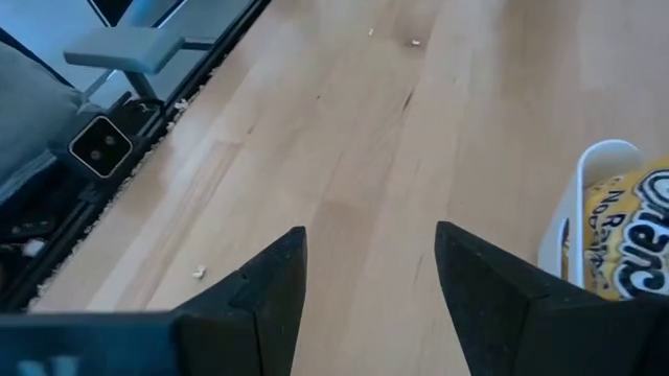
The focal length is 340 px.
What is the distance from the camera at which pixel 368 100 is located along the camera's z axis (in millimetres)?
327

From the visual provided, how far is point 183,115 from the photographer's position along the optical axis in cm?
36.1

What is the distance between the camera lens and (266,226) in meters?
0.264

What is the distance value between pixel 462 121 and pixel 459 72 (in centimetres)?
6.7

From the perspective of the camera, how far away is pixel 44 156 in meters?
0.320

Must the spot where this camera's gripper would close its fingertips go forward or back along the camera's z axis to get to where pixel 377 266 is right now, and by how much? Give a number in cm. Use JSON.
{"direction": "forward", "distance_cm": 12.3}

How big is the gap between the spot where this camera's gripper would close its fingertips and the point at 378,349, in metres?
0.123

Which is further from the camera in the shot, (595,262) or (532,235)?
(532,235)

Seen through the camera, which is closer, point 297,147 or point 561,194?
point 561,194

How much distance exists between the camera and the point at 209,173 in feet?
1.000

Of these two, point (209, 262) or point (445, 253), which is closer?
point (445, 253)

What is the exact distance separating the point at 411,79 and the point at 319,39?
0.134 meters

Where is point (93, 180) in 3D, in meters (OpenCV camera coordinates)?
(-0.212, -0.006, 0.298)

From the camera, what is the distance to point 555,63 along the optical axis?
31.8 centimetres

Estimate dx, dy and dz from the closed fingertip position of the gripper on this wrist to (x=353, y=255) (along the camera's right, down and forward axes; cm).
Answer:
(0.3, 2.9, 13.0)

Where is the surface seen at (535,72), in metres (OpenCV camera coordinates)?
(0.187, -0.106, 0.315)

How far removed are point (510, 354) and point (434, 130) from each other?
0.245 meters

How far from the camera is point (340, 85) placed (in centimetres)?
34.8

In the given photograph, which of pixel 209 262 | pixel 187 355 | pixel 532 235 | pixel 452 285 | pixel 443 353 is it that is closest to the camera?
pixel 187 355

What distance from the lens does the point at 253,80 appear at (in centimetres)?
37.5

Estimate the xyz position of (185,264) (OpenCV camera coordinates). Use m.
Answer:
(-0.112, 0.059, 0.255)

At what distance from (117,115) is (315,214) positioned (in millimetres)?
209

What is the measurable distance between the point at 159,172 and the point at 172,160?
1.7 cm

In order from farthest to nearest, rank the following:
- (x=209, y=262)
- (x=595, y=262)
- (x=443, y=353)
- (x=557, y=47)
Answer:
(x=557, y=47) > (x=209, y=262) > (x=443, y=353) > (x=595, y=262)

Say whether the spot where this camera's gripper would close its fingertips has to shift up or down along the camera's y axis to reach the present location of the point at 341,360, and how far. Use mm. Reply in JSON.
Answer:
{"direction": "down", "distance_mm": 85}

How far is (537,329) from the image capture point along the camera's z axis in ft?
0.199

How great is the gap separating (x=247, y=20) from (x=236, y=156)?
0.779 ft
